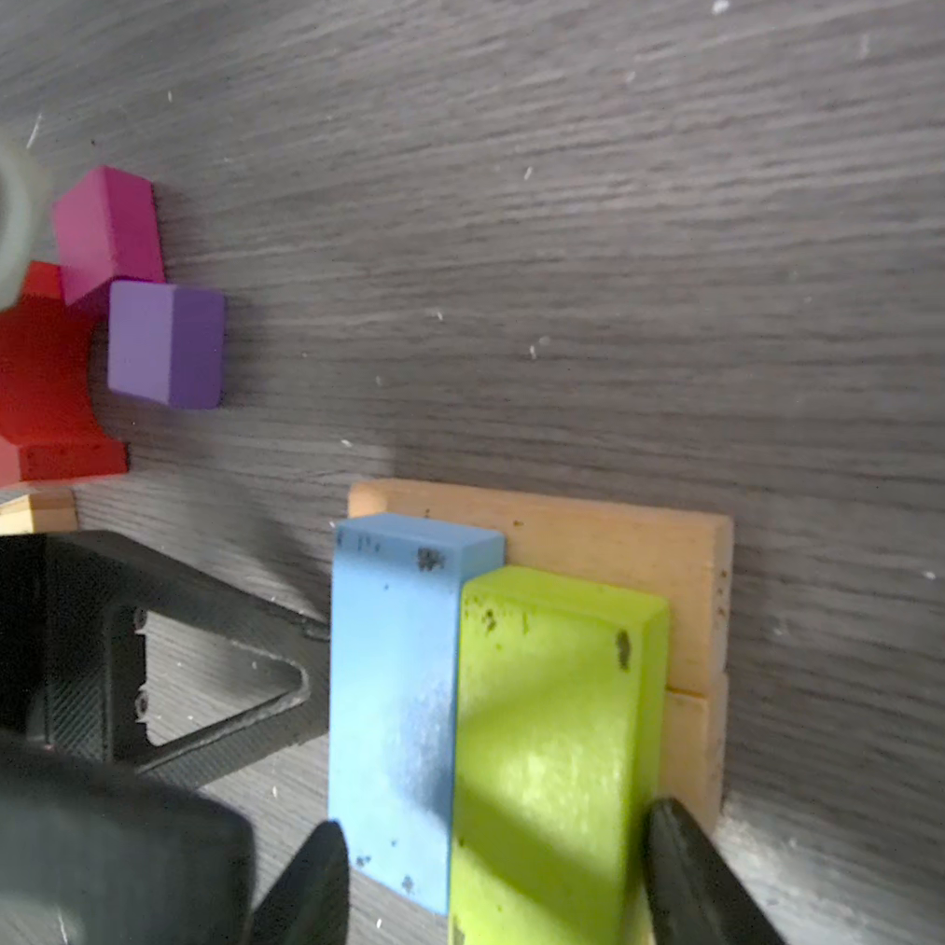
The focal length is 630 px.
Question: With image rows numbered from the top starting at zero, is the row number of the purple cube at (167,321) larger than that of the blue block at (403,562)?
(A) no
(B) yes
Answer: A

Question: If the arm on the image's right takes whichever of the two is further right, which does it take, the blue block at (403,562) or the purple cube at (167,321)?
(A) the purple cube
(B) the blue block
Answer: B

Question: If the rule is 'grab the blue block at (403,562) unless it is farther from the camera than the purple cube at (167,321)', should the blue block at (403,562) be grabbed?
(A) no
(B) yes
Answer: B

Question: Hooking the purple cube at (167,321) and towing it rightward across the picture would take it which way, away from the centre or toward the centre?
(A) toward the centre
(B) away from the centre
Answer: A

